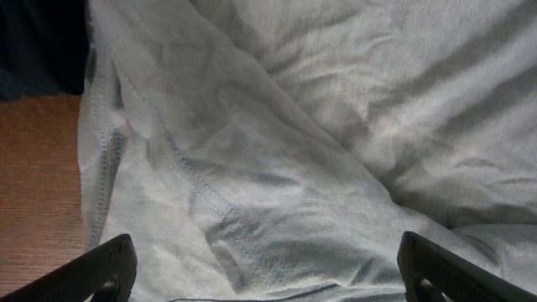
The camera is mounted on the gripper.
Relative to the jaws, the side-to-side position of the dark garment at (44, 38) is 3.3 in left.
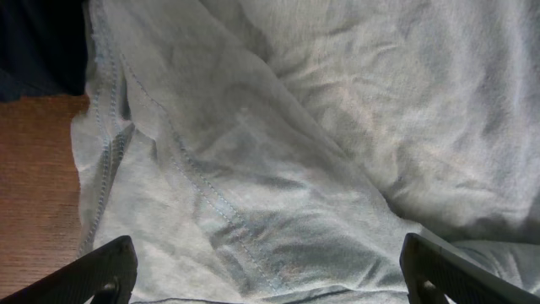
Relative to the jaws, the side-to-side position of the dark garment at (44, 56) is 3.3 in left.
